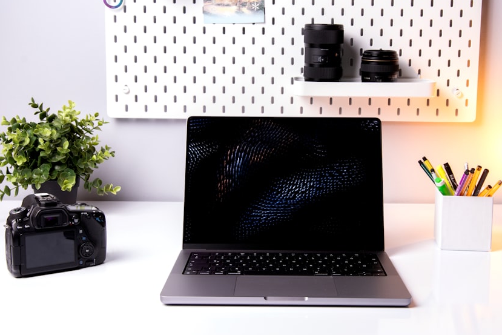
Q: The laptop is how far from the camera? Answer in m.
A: 1.48 m.
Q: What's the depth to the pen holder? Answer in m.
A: 1.47 m.
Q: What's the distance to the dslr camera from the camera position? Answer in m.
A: 1.36 m.
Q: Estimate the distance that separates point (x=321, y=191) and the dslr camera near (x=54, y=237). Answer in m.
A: 0.42 m.
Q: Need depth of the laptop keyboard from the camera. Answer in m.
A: 1.39 m.
